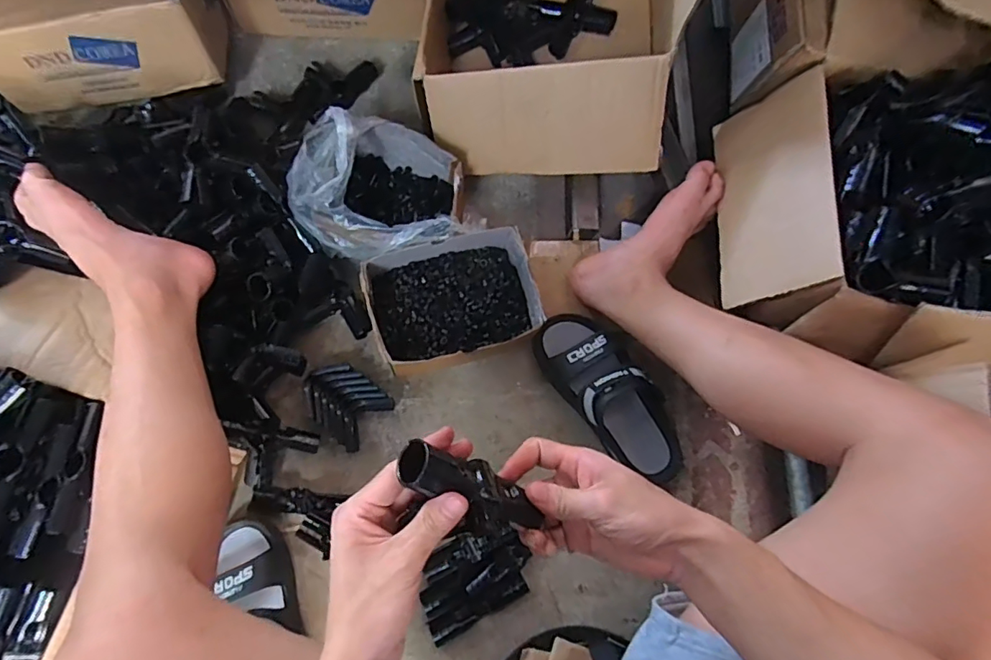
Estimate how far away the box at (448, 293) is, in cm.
68.7
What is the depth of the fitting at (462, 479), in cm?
35.7
